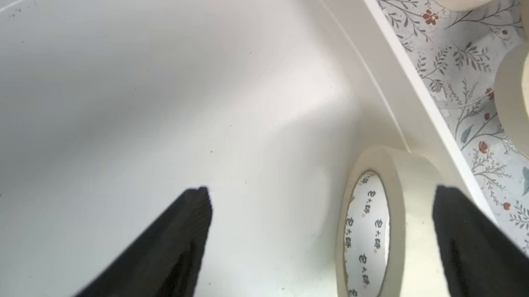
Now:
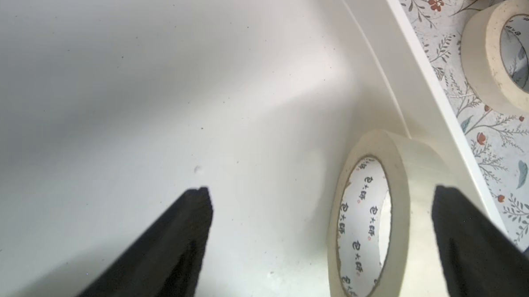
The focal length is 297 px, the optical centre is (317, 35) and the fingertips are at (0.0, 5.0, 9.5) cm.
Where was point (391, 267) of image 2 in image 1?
[391, 277]
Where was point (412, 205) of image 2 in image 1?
[407, 216]
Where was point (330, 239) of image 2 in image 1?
[337, 253]
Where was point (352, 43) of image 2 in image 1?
[350, 62]
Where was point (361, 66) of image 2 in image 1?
[360, 84]
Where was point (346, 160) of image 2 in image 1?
[349, 176]
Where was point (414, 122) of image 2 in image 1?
[412, 137]
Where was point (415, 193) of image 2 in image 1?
[409, 205]
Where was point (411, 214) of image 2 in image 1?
[407, 225]
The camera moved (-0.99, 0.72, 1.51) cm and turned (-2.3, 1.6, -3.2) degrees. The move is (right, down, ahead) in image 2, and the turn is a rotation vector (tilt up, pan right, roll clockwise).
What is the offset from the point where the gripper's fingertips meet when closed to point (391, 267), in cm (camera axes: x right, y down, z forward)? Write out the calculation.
In image 1: (391, 277)
Lens distortion: small
Without the rotation = (391, 277) rotated by (2.3, -1.6, 3.2) degrees = (367, 260)
Disparity in x = 367 - 391 = -24 px
Pixels from centre = 367 - 317 = 50 px
Depth = (focal length × move right - pixels from centre × move ahead) / disparity = (297 × (-0.99) - 50 × 1.51) / (-24) = (-294.03 - 75.5) / (-24) = -369.53 / (-24) = 15.4 cm
Right of the camera ≈ 3.8 cm
Down from the camera ≈ 11.3 cm
Offset = (right, down, depth) - fingertips = (3.8, 11.3, 15.4) - (0.0, 5.0, 9.5) = (3.8, 6.3, 5.9) cm
Between the fingers? no
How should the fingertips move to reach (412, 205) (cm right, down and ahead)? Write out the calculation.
In image 1: (407, 216)
Lens distortion: small
Without the rotation = (407, 216) rotated by (2.3, -1.6, 3.2) degrees = (386, 203)
Disparity in x = 386 - 412 = -26 px
Pixels from centre = 386 - 317 = 69 px
Depth = (focal length × move right - pixels from centre × move ahead) / disparity = (297 × (-0.99) - 69 × 1.51) / (-26) = (-294.03 - 104.19) / (-26) = -398.22 / (-26) = 15.3 cm
Right of the camera ≈ 4.9 cm
Down from the camera ≈ 8.2 cm
Offset = (right, down, depth) - fingertips = (4.9, 8.2, 15.3) - (0.0, 5.0, 9.5) = (4.9, 3.2, 5.8) cm
Between the fingers? no
